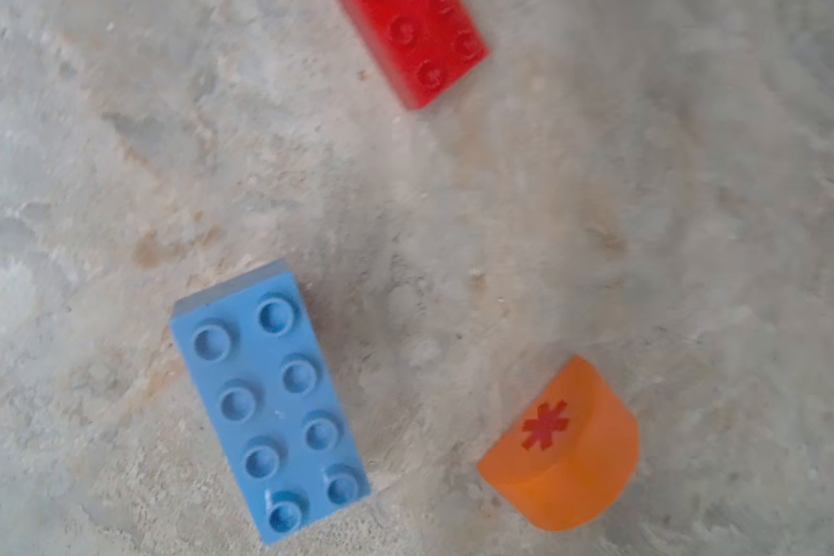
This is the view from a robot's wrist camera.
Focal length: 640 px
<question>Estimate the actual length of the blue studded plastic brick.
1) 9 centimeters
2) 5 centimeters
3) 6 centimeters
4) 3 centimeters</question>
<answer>3</answer>
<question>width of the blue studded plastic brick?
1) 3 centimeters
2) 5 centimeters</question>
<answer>1</answer>
